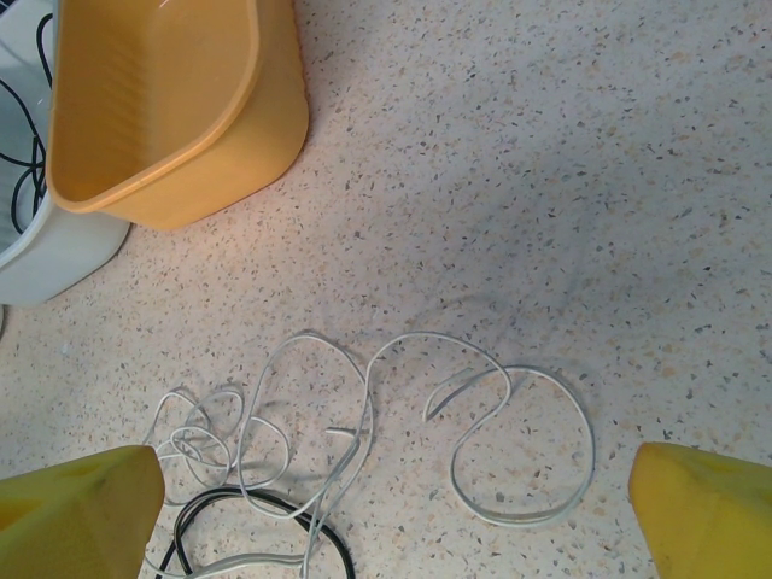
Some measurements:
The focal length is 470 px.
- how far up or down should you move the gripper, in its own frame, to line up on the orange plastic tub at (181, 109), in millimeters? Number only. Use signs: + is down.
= -42
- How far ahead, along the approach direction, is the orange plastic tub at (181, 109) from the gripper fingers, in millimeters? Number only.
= 302
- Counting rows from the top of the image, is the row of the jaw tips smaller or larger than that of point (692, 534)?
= smaller
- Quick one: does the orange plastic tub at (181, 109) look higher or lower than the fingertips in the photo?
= higher
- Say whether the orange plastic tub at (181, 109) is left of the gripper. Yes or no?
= yes
